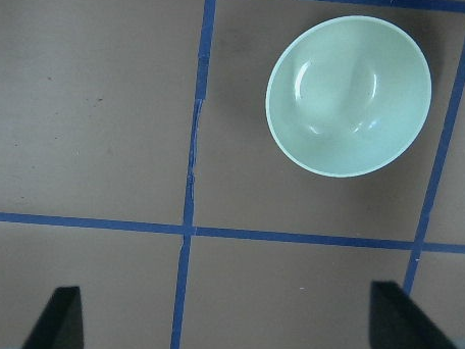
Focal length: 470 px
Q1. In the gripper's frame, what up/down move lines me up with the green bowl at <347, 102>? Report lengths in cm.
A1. up: 4.6 centimetres

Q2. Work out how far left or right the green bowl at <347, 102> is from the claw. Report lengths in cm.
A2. right: 13.6 centimetres

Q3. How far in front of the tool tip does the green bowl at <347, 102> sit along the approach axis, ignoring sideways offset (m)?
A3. 0.289 metres

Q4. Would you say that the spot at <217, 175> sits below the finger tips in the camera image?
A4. no

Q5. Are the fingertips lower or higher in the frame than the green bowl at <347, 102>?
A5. lower

